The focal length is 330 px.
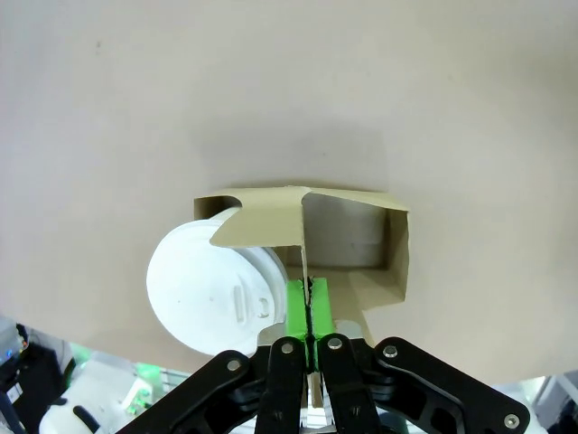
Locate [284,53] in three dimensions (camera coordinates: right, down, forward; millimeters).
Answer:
(-4, -176, 313)

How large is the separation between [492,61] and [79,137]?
20.10 inches

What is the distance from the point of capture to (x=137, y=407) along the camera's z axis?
534 millimetres

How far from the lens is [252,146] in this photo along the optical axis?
337 mm

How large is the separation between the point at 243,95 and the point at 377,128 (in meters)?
0.144

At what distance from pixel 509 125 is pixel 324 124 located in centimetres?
21.8

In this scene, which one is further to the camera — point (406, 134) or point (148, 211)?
point (148, 211)

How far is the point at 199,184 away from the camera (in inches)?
13.78

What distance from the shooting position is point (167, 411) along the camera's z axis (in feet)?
0.260

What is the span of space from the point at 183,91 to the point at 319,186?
18.2cm

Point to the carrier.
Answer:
(352, 231)

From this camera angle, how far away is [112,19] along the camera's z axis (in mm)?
314

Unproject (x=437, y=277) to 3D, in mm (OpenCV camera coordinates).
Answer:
(172, 64, 349)

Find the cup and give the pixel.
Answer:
(211, 290)

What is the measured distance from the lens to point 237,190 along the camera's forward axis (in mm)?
316

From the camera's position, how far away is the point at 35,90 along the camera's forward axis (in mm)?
340

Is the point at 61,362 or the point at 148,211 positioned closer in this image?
the point at 148,211

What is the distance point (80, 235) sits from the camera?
1.238 feet

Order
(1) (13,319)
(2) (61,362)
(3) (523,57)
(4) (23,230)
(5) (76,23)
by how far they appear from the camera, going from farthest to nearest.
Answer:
(2) (61,362)
(1) (13,319)
(4) (23,230)
(5) (76,23)
(3) (523,57)
